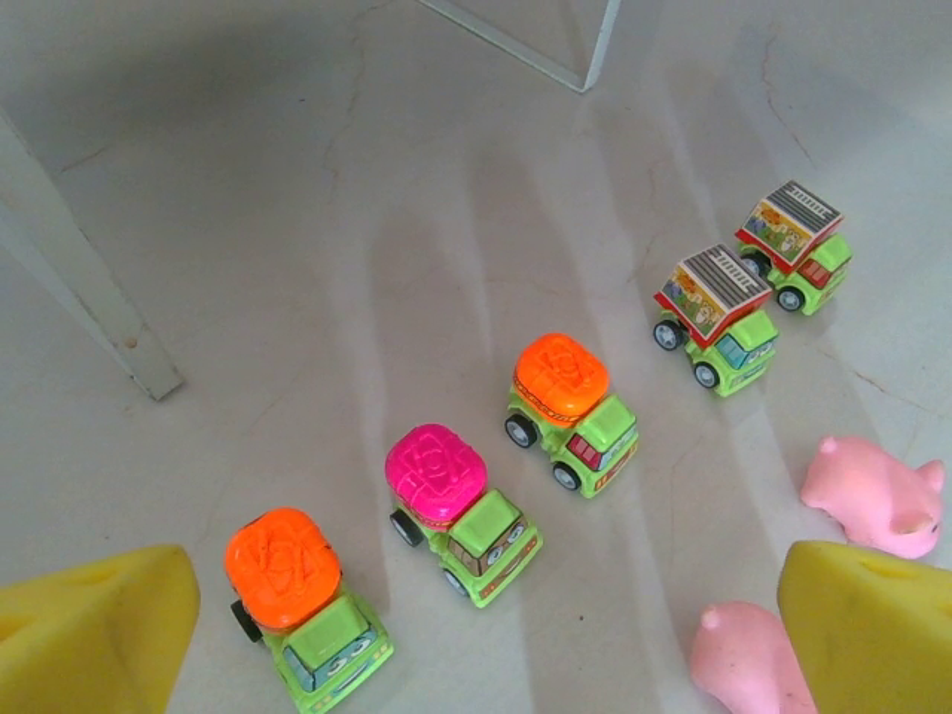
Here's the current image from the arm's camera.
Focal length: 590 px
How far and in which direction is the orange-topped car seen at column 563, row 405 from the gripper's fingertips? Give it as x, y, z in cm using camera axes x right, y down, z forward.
(2.6, -1.9, 9.5)
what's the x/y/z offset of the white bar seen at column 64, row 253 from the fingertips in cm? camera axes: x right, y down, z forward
(-10.7, -6.1, 5.4)
